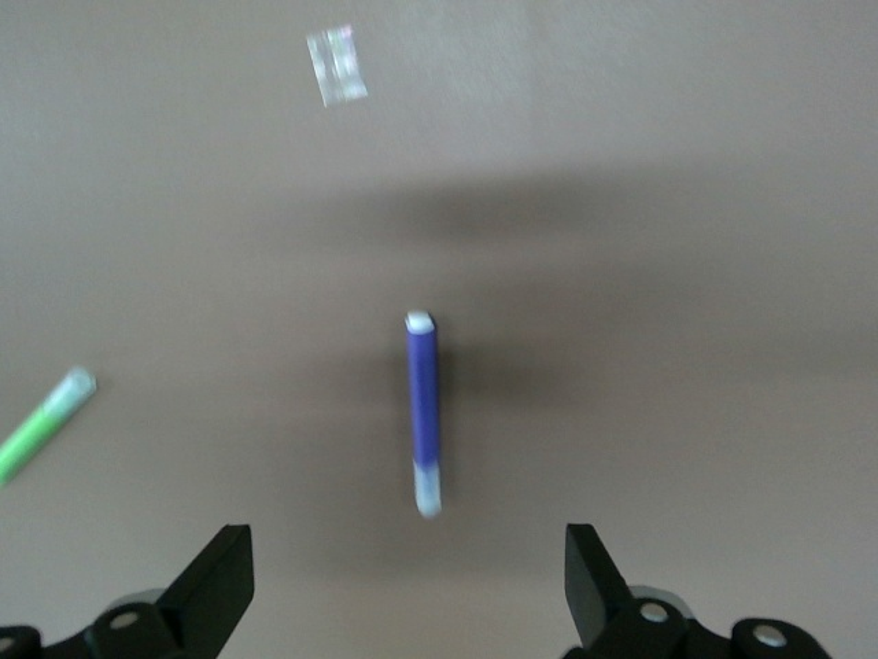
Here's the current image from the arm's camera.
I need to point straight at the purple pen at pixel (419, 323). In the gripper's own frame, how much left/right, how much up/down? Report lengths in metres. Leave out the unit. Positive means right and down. -0.003, -0.057
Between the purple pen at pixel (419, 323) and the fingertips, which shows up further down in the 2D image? the fingertips
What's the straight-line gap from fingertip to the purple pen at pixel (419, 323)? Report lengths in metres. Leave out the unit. 0.148
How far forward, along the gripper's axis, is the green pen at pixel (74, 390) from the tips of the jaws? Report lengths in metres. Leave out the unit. 0.176
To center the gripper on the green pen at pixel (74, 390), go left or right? left
